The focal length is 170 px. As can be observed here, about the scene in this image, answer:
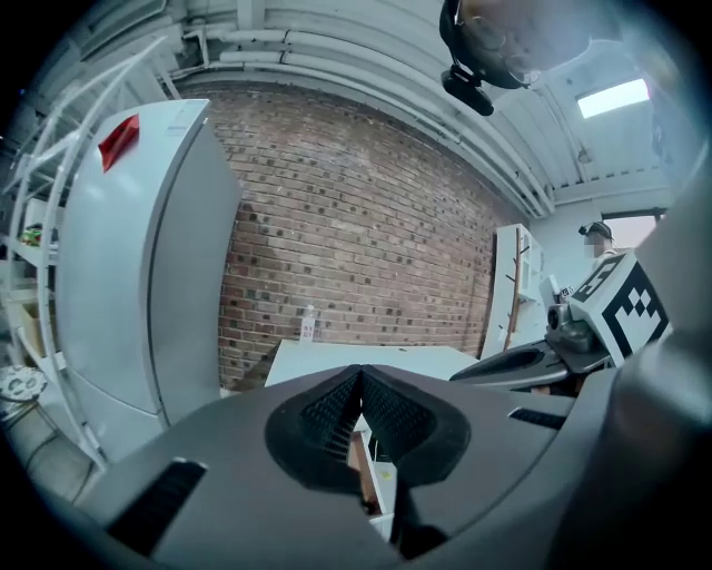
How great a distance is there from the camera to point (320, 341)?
3.026 feet

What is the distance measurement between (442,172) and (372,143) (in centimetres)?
65.8

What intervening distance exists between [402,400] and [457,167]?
1905 millimetres

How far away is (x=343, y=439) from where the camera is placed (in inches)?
3.01

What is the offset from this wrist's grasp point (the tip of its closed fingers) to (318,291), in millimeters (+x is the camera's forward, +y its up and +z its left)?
(801, 6, 222)

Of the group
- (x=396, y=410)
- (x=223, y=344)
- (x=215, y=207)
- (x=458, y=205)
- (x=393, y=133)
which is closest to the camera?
(x=396, y=410)

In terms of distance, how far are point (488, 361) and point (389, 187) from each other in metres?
1.154

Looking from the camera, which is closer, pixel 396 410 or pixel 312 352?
pixel 396 410

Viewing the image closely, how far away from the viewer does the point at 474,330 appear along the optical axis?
1374 mm

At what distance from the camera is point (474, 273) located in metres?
1.341

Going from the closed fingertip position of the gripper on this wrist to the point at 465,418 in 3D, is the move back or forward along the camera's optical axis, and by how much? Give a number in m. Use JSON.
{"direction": "back", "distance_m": 0.067}

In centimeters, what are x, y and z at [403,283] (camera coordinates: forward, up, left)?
(108.5, -0.5, -30.1)

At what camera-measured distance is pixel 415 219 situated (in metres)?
1.107

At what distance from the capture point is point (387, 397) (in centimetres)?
7.3

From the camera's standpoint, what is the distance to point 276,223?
824 millimetres

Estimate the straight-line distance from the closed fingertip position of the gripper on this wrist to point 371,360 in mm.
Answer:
781

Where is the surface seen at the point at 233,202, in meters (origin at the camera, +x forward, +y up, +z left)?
(0.629, 0.372, 0.574)

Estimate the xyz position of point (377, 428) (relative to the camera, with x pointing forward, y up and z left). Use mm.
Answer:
(76, -81, -11)

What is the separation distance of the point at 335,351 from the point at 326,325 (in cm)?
15.6

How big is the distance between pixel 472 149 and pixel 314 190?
150.2cm

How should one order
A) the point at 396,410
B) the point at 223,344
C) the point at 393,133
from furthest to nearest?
the point at 393,133 > the point at 223,344 > the point at 396,410

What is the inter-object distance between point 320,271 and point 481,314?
5.004 ft

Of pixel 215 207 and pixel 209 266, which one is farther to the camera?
pixel 209 266

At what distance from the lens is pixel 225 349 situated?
0.747 meters

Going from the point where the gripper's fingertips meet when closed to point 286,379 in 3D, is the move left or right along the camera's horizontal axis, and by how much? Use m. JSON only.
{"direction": "left", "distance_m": 0.253}

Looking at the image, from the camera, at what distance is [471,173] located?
4.397ft

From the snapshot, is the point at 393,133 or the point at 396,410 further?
the point at 393,133
